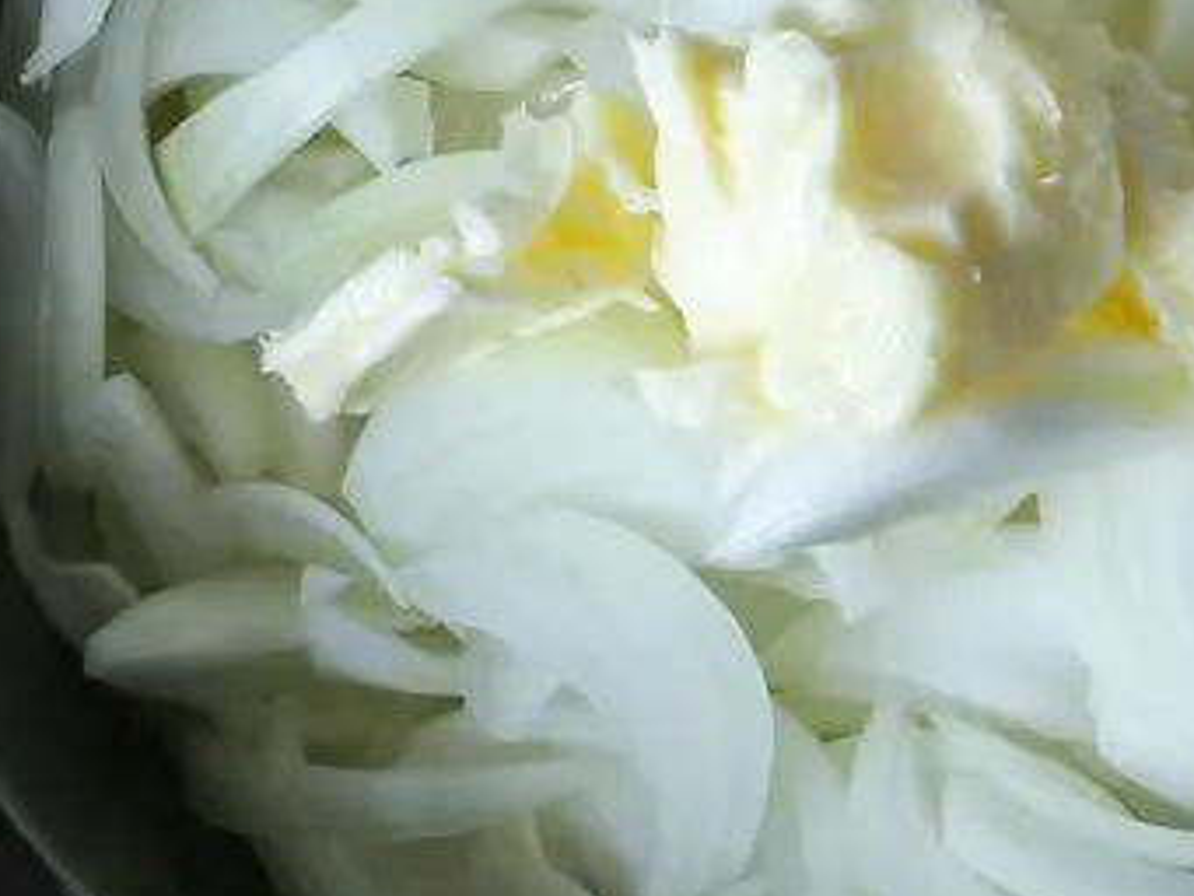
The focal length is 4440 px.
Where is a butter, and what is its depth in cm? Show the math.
Position in the image: (880, 197)
Opposite edges: (660, 232), (1118, 166)
Apparent size = √((1118 − 660)² + (232 − 166)²) = 463 px
Real size ≈ 5.7 cm
Depth = focal length × real size ÷ apparent size = 4440 × 5.7 ÷ 463 = 54.7 cm
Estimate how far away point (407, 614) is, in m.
0.579
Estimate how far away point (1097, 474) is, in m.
0.569
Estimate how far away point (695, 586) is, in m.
0.572
